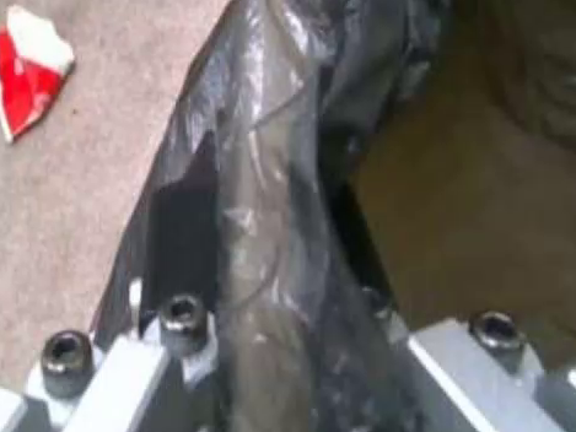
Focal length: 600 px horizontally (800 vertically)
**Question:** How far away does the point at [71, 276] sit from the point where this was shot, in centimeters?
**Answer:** 61.0

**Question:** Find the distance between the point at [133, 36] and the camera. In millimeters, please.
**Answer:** 792

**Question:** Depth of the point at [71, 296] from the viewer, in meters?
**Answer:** 0.598

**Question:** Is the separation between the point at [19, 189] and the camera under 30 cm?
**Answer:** no

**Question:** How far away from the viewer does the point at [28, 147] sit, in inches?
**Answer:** 28.0

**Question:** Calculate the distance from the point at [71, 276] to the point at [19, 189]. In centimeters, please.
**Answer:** 13.6

